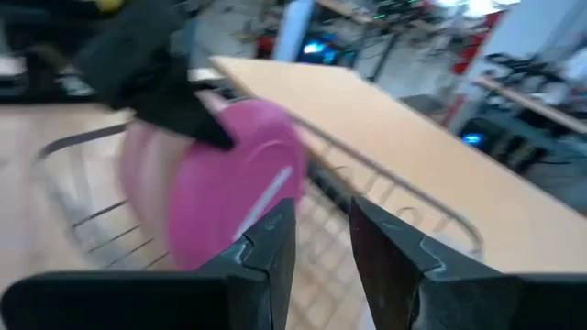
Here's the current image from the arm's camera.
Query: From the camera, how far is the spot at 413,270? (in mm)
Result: 60
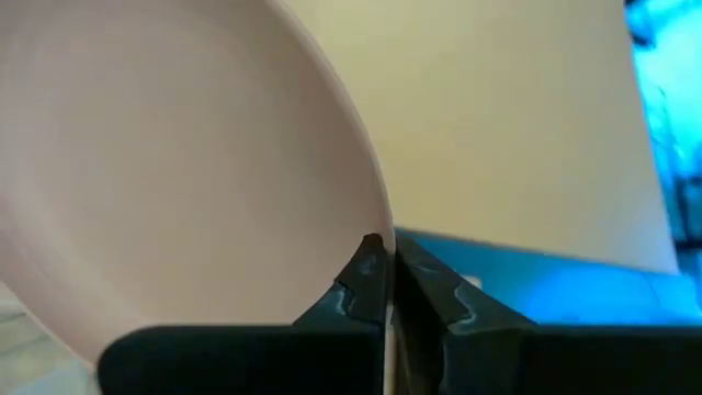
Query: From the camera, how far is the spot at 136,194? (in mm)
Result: 151
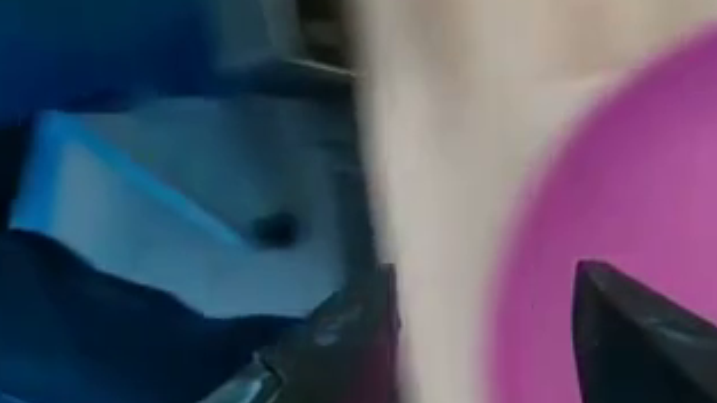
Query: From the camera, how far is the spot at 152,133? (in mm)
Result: 1101
